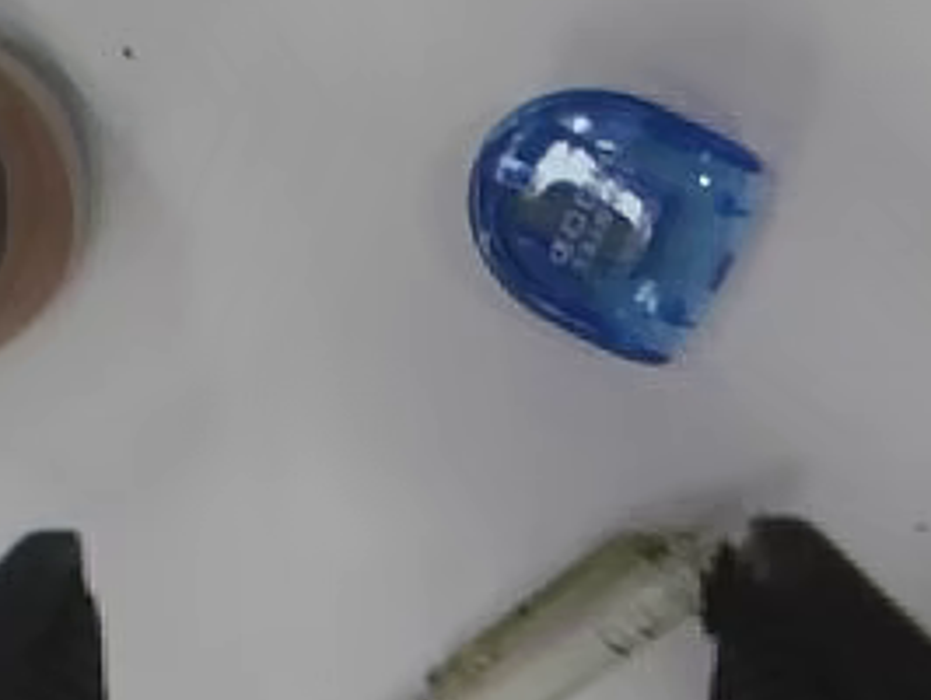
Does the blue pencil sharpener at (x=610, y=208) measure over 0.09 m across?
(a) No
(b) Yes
(a) No
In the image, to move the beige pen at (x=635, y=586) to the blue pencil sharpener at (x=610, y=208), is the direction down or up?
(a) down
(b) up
(b) up
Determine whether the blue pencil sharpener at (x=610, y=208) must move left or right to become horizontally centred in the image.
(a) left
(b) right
(a) left
